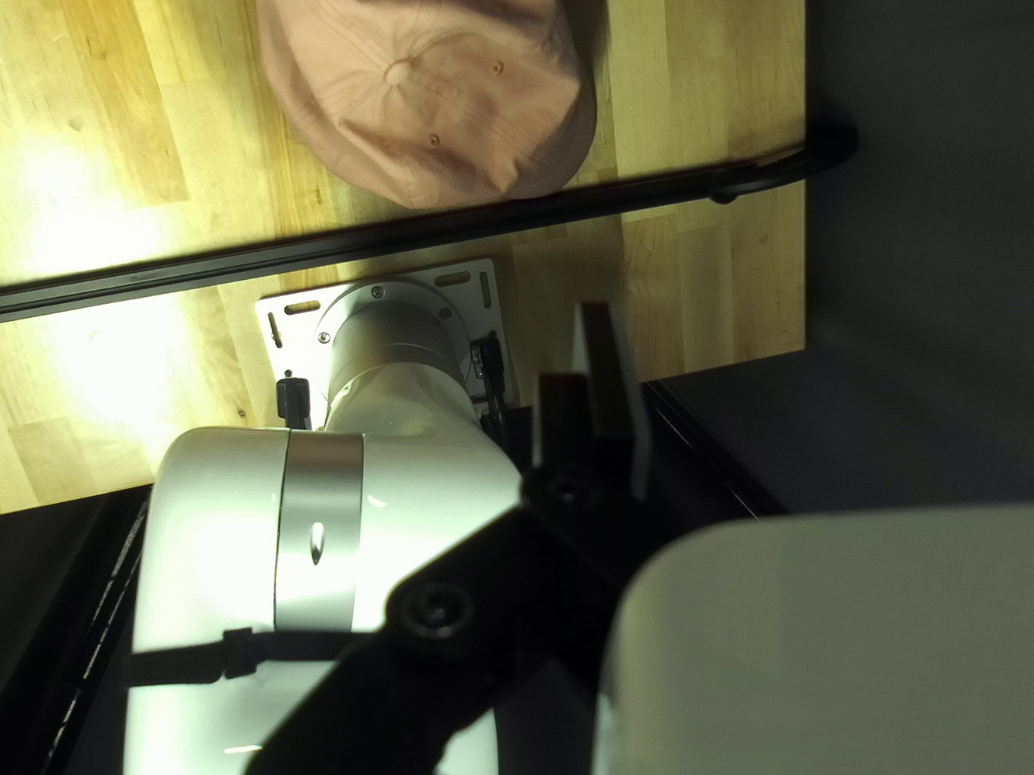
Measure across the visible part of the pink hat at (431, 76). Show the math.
True size ≈ 18.8 cm
Endpoints: (267, 76), (585, 76)
Apparent size = 585 - 267 = 318 px
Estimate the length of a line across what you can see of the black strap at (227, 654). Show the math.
True size ≈ 9.7 cm
Endpoints: (126, 674), (350, 632)
Apparent size = √((350 - 126)² + (674 - 632)²) = 228 px
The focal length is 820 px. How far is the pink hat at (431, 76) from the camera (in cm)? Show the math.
Distance = focal length · true size / apparent size = 820 · 18.8 / 318 = 48.5 cm
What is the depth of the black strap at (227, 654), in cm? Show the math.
Distance = focal length · true size / apparent size = 820 · 9.7 / 228 = 34.9 cm
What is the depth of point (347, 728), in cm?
8.3
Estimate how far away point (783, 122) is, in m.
0.661
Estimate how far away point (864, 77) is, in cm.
59.7
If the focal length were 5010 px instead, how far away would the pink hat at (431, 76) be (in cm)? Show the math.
Distance = focal length · true size / apparent size = 5010 · 18.8 / 318 = 296.2 cm
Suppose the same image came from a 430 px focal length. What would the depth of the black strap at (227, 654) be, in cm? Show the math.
Distance = focal length · true size / apparent size = 430 · 9.7 / 228 = 18.3 cm
